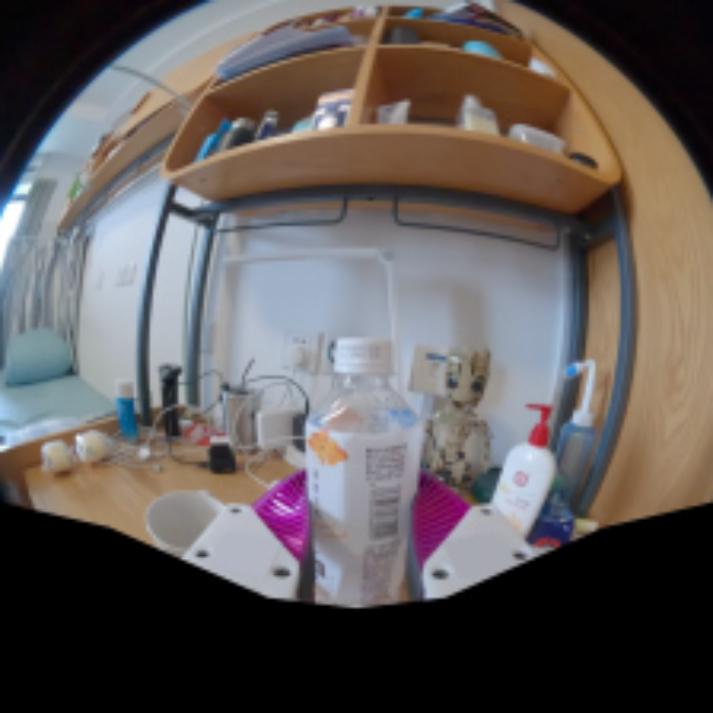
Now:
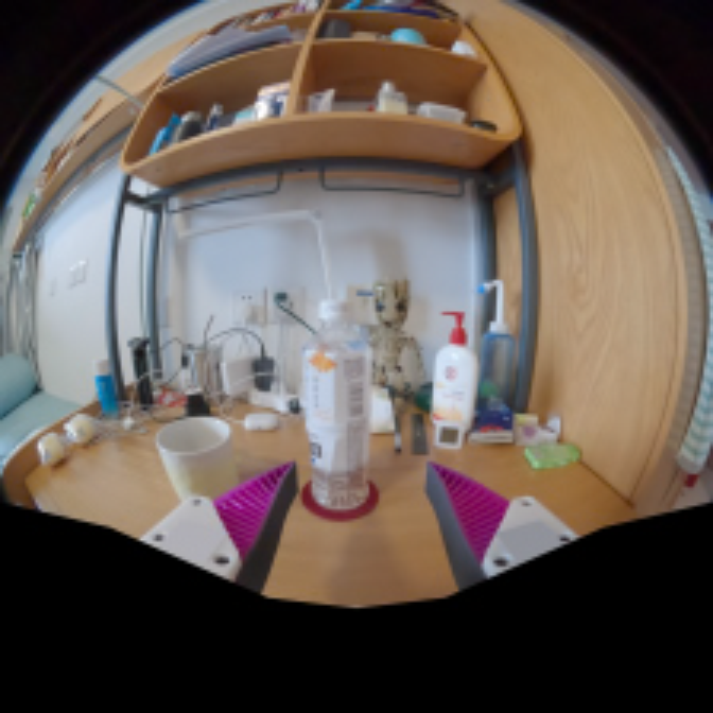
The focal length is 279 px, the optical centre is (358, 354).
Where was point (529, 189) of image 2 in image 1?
[631, 247]
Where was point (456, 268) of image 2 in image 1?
[542, 335]
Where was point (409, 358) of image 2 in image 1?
[475, 445]
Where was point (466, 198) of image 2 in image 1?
[559, 250]
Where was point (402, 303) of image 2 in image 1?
[479, 382]
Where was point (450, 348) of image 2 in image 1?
[526, 448]
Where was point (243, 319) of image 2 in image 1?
[292, 364]
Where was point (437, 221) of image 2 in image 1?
[526, 275]
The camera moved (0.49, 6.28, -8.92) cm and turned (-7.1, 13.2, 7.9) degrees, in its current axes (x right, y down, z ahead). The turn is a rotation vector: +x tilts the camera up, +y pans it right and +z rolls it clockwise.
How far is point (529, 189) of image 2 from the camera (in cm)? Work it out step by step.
In image 1: (631, 247)
Lens distortion: too large to triangulate
Estimated depth ≈ 37.3 cm
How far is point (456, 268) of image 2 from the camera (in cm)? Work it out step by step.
In image 1: (542, 335)
Lens distortion: too large to triangulate
Estimated depth ≈ 61.1 cm
